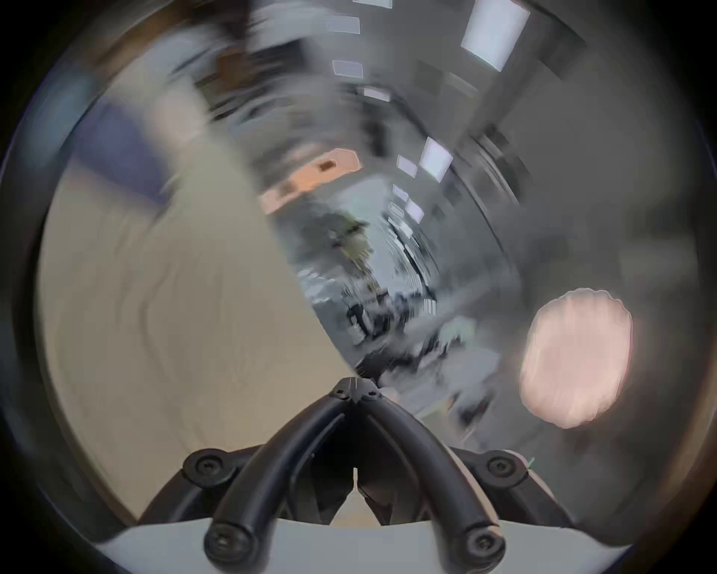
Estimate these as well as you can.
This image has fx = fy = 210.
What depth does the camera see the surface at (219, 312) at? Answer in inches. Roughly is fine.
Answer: 19 inches
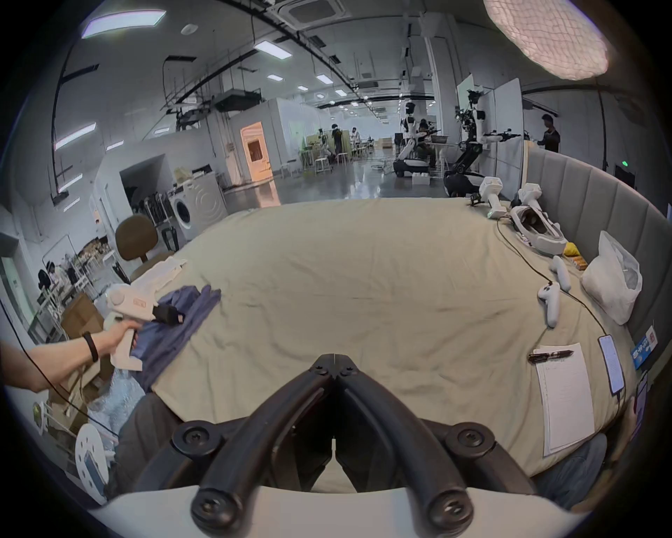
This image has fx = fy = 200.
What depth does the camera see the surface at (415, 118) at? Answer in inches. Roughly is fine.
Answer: 115 inches
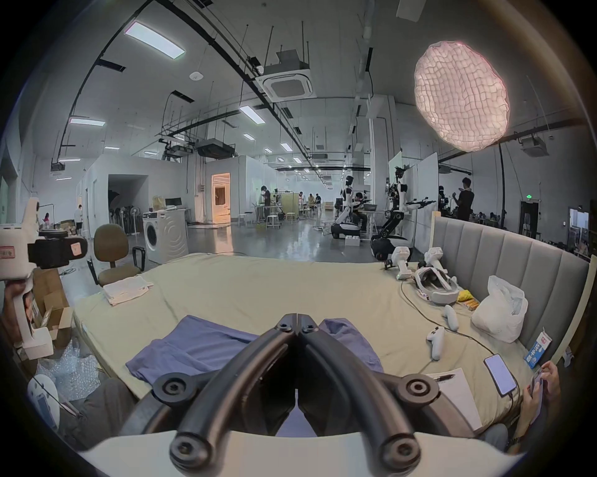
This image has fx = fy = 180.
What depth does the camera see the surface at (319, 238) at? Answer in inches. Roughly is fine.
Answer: 174 inches
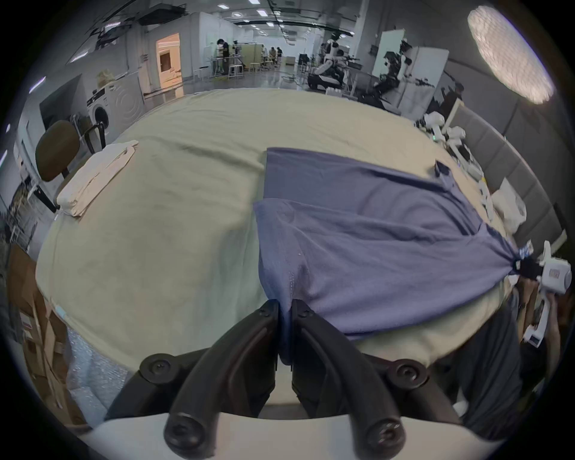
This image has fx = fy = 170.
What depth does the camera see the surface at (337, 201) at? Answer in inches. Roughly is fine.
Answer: 9 inches
